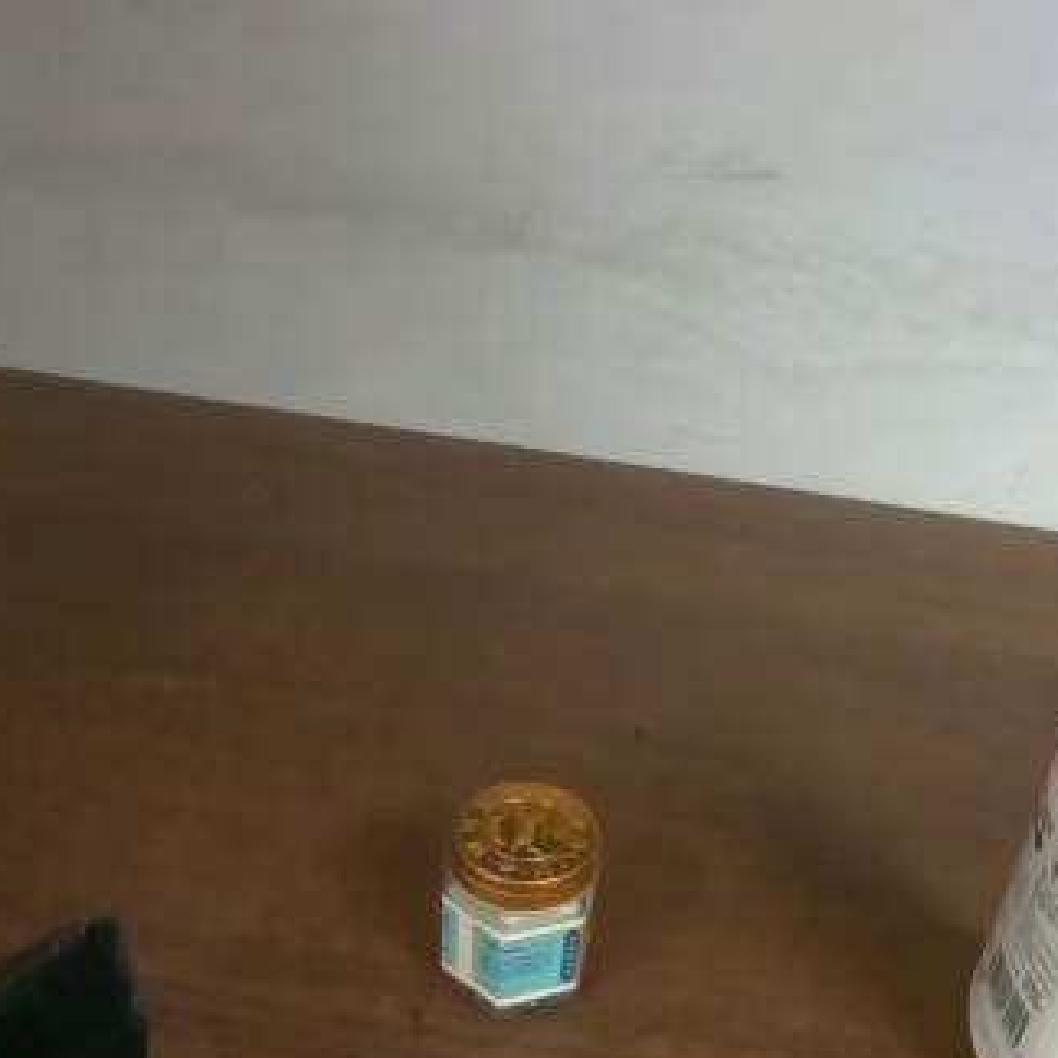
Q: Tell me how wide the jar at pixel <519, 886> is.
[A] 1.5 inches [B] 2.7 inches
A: [A] 1.5 inches
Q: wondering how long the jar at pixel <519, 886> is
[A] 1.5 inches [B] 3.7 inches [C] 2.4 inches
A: [C] 2.4 inches
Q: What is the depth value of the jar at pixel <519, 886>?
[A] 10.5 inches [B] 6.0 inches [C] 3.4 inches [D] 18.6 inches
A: [A] 10.5 inches
